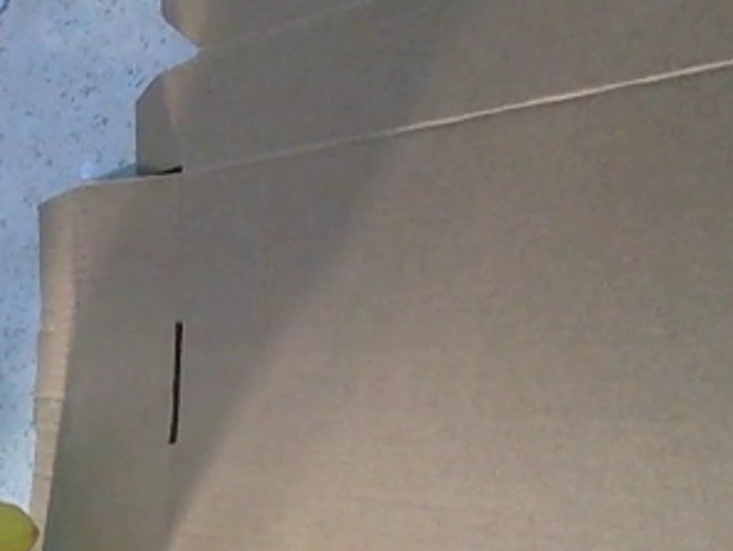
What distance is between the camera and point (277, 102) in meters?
0.314

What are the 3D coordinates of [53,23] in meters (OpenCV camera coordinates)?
(-0.130, -0.104, 0.405)

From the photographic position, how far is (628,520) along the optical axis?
0.219 metres

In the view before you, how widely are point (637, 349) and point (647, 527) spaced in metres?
0.041

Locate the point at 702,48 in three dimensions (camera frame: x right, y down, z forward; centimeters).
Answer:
(7.7, -5.2, 23.2)

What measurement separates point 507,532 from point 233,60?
0.604 ft

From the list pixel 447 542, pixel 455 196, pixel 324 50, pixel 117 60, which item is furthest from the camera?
pixel 117 60

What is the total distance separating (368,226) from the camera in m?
0.281

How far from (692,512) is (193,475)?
15.8cm

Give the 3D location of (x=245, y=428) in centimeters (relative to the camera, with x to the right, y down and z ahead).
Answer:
(-3.7, 4.7, 29.5)

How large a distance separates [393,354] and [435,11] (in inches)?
3.86

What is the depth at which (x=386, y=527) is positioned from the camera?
25.7 centimetres

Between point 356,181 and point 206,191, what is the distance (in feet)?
0.211

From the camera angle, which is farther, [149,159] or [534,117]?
[149,159]

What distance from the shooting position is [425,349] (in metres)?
0.262

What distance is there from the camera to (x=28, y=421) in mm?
365

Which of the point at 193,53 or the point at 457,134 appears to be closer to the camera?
the point at 457,134

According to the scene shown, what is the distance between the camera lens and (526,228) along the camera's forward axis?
250 millimetres

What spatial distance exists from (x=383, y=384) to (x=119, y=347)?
0.117m

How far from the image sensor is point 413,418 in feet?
0.850

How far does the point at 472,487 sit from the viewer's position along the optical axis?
244mm

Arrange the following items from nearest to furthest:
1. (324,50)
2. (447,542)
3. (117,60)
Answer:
(447,542)
(324,50)
(117,60)

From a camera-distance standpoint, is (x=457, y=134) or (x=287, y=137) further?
(x=287, y=137)
